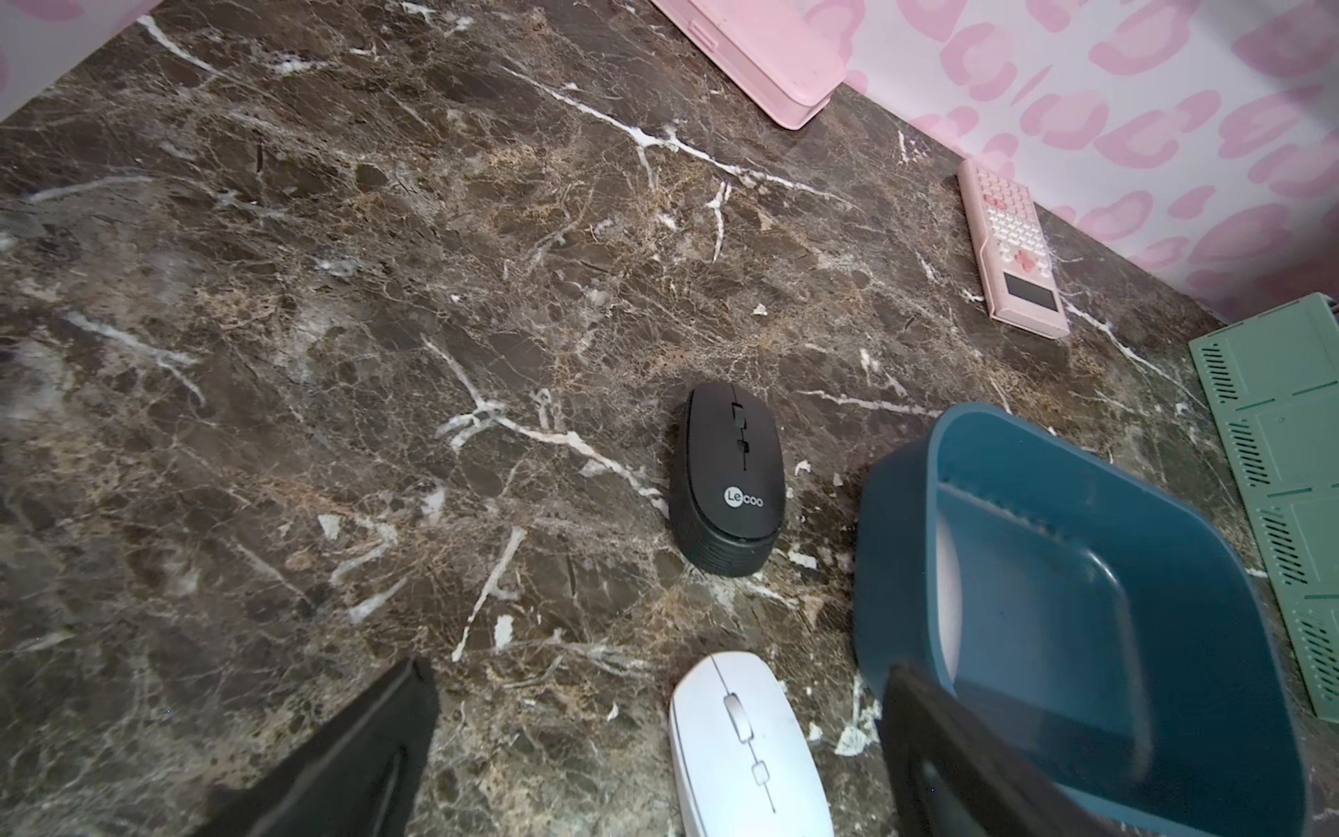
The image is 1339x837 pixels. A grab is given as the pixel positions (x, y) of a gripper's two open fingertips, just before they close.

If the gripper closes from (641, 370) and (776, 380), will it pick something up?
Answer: No

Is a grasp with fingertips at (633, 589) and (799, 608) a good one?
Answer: No

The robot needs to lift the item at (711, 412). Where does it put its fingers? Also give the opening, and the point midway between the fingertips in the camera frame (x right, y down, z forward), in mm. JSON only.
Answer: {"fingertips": [[641, 465], [792, 488]], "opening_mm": 89, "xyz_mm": [35, 30, 250]}

